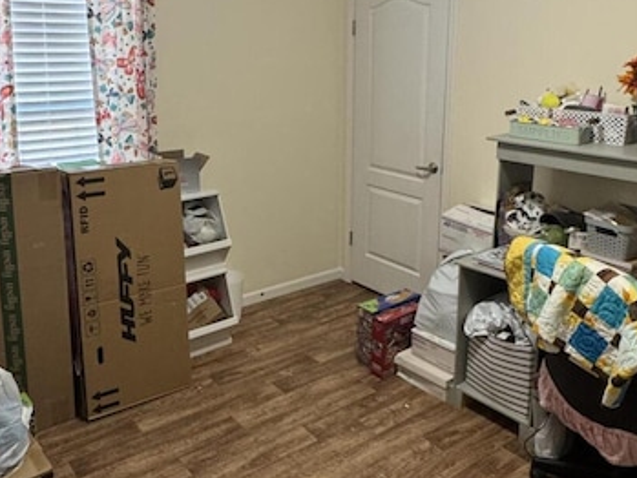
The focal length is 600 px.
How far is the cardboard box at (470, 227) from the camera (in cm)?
312.9
